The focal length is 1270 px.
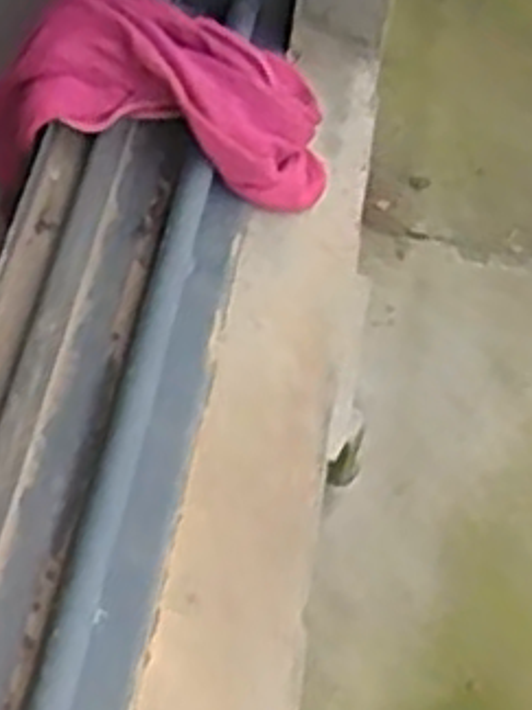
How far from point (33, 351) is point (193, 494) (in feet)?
0.262

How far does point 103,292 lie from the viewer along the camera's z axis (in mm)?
500

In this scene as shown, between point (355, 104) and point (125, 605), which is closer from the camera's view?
point (125, 605)

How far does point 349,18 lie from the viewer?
592mm

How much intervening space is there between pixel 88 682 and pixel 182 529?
0.067 m

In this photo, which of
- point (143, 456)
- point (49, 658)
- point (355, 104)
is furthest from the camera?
point (355, 104)

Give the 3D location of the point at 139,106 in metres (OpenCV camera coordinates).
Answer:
(-0.052, -0.102, 0.515)

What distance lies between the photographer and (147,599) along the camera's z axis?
1.487 ft

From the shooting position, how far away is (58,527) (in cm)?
45.3

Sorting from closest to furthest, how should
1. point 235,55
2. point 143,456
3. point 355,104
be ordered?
point 143,456 → point 235,55 → point 355,104

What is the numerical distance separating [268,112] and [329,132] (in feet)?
0.250

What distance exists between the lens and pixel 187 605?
1.502 feet

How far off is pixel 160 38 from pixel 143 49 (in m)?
0.011

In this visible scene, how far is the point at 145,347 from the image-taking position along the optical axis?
1.568 ft

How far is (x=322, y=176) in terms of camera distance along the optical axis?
559 millimetres

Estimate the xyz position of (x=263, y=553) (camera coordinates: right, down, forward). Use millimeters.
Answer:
(-1, 73, 482)

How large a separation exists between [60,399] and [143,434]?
35 mm

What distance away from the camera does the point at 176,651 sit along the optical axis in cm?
45.1

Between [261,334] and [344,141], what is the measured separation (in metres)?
0.111

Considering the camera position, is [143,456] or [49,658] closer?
[49,658]

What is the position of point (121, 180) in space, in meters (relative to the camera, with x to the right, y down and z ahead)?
(-0.061, -0.074, 0.533)

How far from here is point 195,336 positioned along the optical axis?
0.499 metres

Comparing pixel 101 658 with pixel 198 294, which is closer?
pixel 101 658
